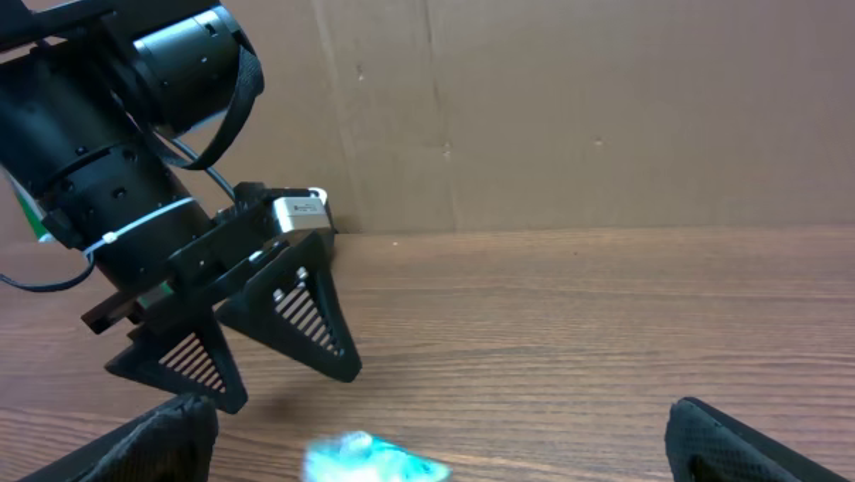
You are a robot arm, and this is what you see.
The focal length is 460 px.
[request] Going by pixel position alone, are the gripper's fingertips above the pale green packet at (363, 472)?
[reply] yes
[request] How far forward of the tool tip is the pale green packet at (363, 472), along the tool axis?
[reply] about 12.1 cm
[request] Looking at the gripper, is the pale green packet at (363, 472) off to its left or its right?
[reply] left
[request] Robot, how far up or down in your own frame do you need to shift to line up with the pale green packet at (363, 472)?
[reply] down by 16.2 cm
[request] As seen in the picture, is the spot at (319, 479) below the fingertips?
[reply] yes
